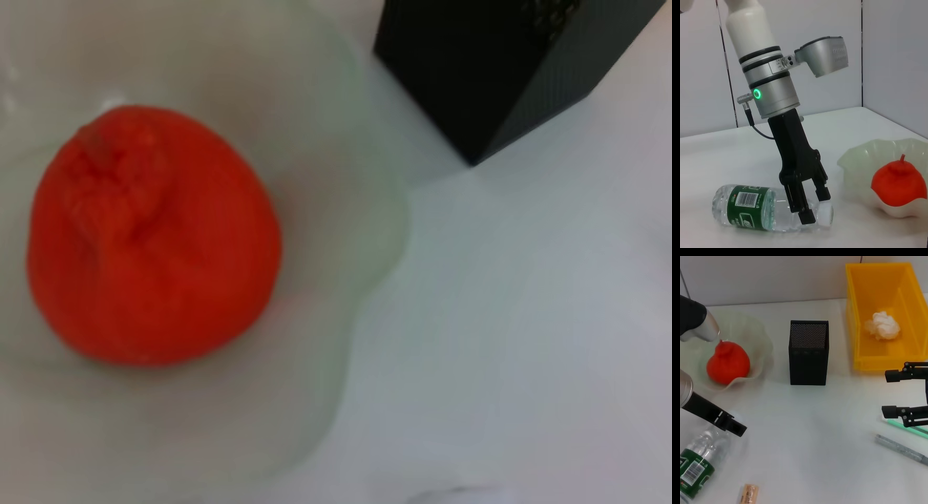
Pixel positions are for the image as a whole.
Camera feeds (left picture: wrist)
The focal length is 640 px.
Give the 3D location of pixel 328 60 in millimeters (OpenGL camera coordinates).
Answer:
(0, 71, -233)

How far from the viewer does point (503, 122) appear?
0.24m

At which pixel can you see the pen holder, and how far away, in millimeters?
(503, 62), 216 millimeters

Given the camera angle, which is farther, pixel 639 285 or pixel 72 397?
pixel 639 285

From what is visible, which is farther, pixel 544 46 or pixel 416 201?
pixel 416 201

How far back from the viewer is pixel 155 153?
183 millimetres

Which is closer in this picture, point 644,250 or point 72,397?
point 72,397

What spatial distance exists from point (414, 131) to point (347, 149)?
66 mm

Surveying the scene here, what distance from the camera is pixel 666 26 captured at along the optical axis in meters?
0.34

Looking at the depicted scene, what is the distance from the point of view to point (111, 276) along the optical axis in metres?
0.18

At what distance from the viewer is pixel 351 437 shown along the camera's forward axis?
0.760 ft

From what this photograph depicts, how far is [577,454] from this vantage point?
0.24 meters

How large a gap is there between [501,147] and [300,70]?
3.65 inches

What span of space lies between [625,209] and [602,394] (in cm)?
8.6

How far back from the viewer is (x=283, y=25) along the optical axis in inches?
9.17

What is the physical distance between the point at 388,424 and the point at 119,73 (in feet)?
0.56

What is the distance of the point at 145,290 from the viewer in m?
0.18

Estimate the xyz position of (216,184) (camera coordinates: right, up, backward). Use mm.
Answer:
(-36, 23, -205)
